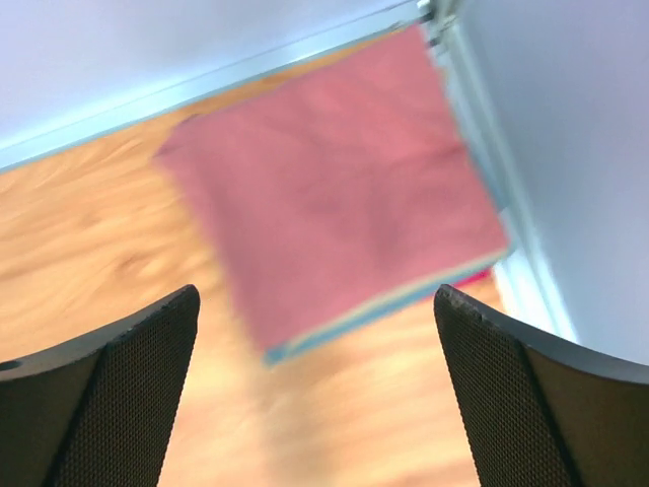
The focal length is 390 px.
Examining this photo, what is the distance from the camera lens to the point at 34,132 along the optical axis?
454mm

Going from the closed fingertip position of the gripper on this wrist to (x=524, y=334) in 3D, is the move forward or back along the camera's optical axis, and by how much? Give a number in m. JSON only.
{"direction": "back", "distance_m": 0.053}

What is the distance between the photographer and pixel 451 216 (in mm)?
360

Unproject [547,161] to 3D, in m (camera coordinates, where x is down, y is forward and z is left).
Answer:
(-0.077, 0.375, -0.219)

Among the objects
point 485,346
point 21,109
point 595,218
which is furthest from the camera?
point 21,109

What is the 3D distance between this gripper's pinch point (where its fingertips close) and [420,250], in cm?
23.0

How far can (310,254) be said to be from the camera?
37.2 cm

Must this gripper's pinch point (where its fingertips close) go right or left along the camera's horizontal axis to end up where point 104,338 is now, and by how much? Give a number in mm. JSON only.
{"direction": "left", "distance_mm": 51}

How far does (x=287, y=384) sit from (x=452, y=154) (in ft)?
0.93

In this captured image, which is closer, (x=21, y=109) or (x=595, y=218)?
(x=595, y=218)

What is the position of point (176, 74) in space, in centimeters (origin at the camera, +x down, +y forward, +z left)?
(-18.7, 43.6, 16.0)

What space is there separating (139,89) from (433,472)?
1.689 ft

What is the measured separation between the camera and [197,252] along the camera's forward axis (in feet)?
1.43

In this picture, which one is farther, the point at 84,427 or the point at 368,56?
the point at 368,56

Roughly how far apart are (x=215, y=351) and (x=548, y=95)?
40.5cm

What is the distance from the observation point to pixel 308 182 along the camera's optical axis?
0.38m

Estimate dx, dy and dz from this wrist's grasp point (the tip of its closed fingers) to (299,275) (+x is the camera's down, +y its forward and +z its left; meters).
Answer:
(0.011, 0.222, 0.018)

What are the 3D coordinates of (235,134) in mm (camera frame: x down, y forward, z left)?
(-108, 394, 85)

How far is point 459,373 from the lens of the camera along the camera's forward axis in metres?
0.12

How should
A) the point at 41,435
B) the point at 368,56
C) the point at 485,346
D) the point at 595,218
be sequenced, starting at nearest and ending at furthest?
1. the point at 41,435
2. the point at 485,346
3. the point at 595,218
4. the point at 368,56

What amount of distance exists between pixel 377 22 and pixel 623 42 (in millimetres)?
256

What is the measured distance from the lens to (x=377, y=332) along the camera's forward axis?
0.41 meters

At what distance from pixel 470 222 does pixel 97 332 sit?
1.064ft

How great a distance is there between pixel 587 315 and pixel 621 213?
13.1 centimetres

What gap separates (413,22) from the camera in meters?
0.43

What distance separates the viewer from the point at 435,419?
0.39 m

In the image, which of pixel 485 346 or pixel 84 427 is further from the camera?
pixel 485 346
